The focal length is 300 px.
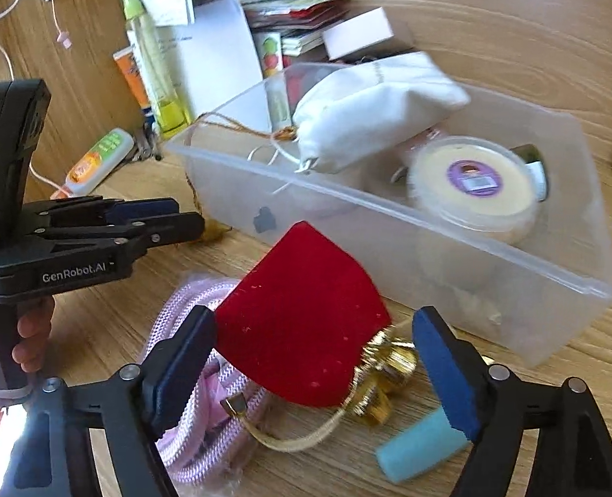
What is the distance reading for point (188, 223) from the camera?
180 mm

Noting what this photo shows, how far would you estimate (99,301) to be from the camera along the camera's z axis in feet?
0.646

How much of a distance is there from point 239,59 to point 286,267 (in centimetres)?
23.7

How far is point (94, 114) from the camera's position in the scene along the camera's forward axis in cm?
31.1

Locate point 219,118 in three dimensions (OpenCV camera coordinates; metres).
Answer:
(-0.066, -0.099, 0.208)

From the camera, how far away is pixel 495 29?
0.198m

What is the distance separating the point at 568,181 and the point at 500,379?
0.209 m

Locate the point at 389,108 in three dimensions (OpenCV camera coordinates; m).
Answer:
(0.042, -0.071, 0.137)

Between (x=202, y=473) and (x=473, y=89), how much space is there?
0.935ft

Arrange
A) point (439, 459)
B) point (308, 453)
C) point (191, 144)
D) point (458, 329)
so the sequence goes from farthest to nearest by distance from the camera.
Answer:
point (191, 144) → point (458, 329) → point (308, 453) → point (439, 459)

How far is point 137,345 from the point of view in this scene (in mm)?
170

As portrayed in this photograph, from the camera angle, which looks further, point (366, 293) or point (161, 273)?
point (161, 273)

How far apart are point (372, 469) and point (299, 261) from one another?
0.109 metres

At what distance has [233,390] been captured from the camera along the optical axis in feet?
0.403

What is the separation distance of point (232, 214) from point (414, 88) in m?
0.141

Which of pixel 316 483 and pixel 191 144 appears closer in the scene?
pixel 316 483

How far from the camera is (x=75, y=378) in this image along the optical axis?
15.5cm

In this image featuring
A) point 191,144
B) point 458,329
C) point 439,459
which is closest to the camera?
point 439,459

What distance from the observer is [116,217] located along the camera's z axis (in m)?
0.185

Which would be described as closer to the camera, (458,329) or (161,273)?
(458,329)

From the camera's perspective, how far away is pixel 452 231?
0.099m

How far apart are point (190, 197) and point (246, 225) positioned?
91mm

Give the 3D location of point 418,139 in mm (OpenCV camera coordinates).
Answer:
(63, -61, 153)
